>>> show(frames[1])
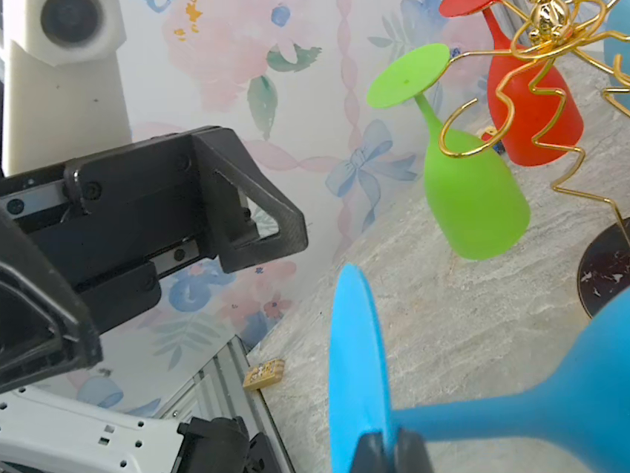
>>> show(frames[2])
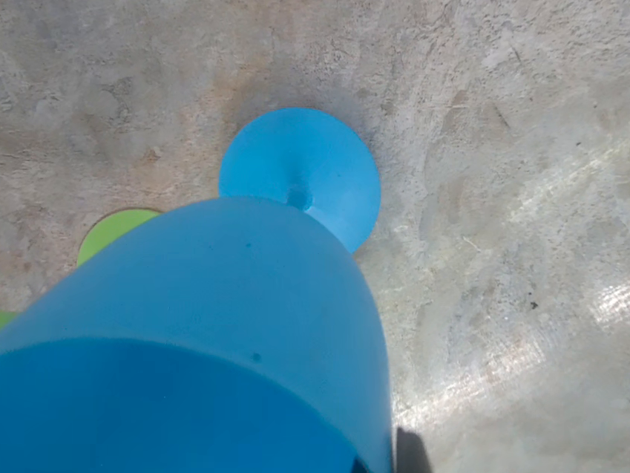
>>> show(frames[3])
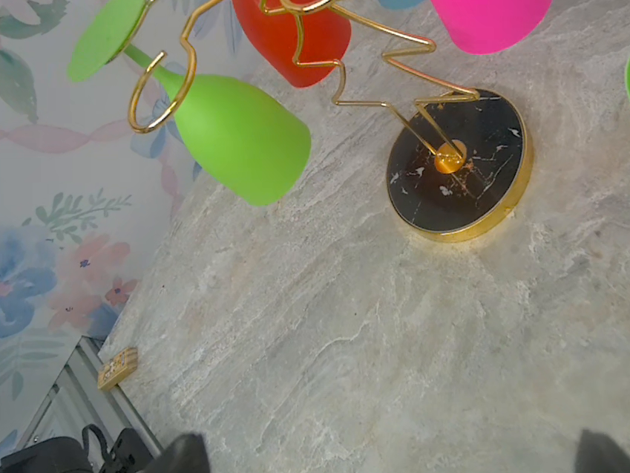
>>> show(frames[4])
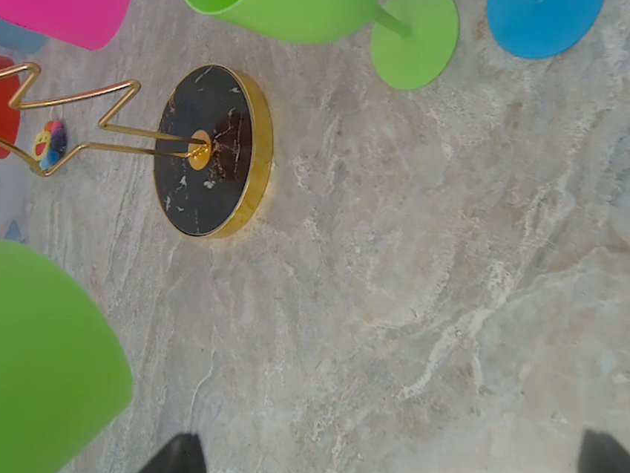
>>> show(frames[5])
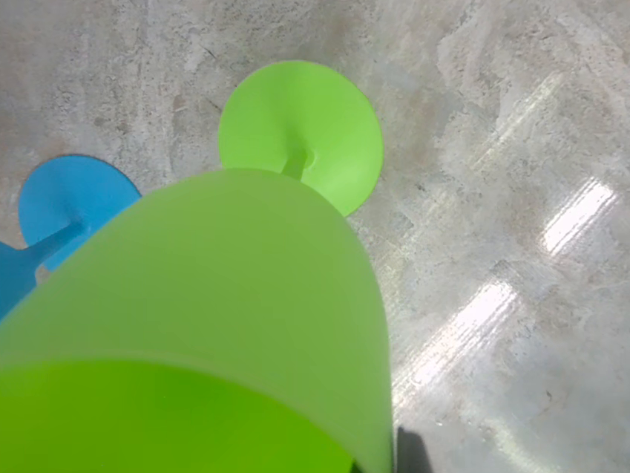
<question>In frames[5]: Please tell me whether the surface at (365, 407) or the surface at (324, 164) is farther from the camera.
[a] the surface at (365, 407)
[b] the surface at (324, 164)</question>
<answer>b</answer>
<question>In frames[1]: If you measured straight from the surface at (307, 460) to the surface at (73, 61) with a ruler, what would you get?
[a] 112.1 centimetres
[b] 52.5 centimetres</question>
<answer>b</answer>
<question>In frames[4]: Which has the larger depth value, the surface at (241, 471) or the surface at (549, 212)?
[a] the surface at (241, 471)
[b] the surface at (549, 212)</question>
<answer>a</answer>
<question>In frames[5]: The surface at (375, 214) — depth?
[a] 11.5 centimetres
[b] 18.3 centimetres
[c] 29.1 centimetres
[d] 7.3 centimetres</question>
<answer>c</answer>
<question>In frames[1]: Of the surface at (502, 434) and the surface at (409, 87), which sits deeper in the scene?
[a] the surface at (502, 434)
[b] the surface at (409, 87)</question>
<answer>b</answer>
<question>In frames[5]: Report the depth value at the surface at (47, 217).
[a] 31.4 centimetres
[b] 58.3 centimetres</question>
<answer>a</answer>
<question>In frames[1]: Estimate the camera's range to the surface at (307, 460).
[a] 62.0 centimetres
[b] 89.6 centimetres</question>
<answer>a</answer>
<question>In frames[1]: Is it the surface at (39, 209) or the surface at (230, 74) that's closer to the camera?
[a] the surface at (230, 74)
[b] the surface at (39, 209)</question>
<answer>b</answer>
